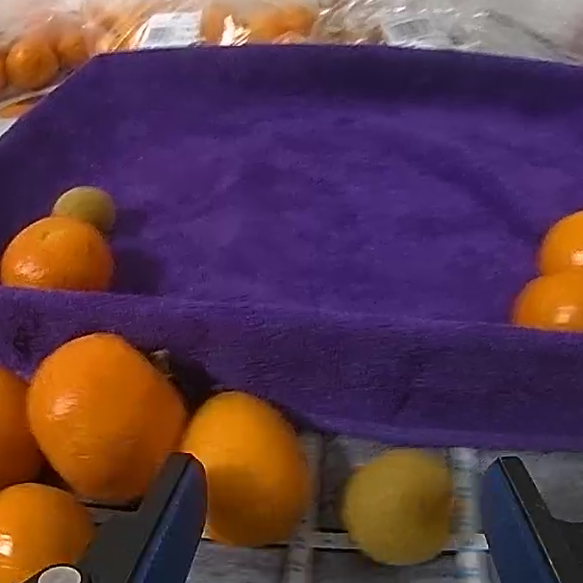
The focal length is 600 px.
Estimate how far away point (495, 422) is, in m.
0.15
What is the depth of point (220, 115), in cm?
29.4
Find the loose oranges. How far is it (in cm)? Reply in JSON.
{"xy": [103, 422], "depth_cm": 12.5}
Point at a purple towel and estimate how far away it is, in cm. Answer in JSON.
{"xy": [334, 163], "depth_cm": 26.1}
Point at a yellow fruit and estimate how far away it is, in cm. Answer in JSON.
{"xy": [398, 519], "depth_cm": 12.7}
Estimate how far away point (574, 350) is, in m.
0.14
